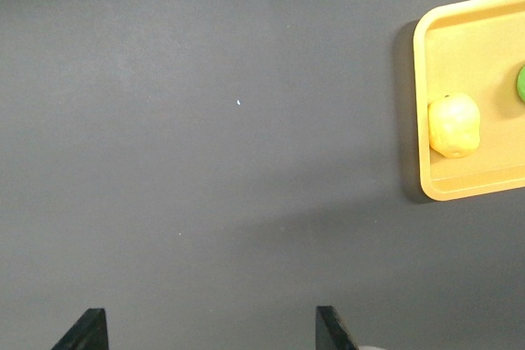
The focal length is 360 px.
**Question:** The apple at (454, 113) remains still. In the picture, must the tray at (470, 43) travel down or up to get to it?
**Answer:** down

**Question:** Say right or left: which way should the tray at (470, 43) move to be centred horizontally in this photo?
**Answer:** left

